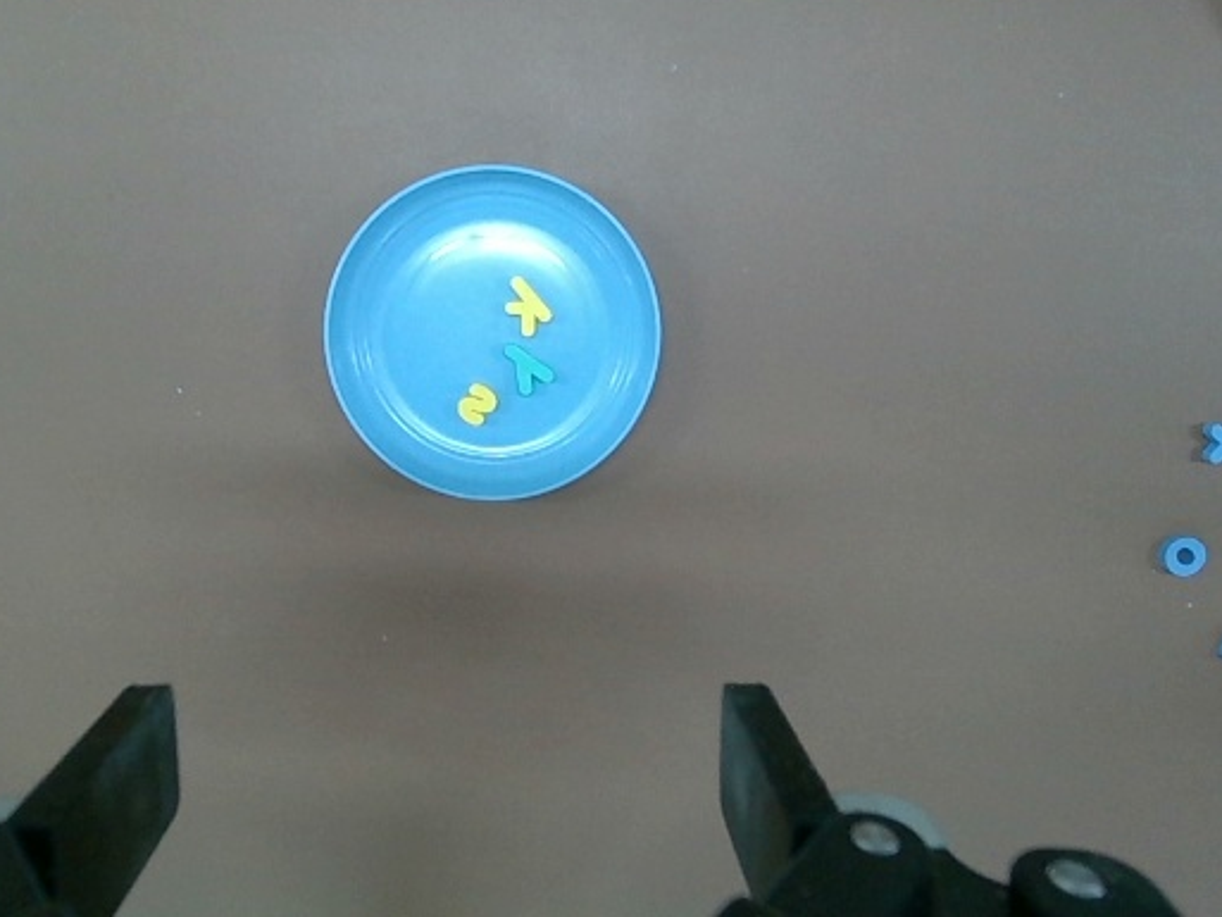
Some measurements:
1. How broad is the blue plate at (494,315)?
19.6 cm
